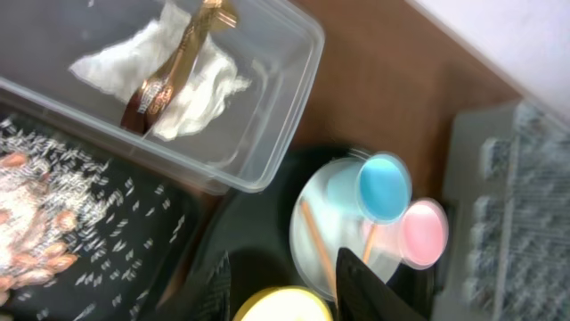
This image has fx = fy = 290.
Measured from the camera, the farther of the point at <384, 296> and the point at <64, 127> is the point at <64, 127>.
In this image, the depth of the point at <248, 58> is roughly 0.375 m.
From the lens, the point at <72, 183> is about 0.287 m away.
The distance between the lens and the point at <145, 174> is 0.315 m.
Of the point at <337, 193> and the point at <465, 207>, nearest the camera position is the point at <337, 193>.
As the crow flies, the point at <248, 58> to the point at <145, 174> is 0.191 m.
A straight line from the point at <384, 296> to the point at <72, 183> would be 0.325 m long.
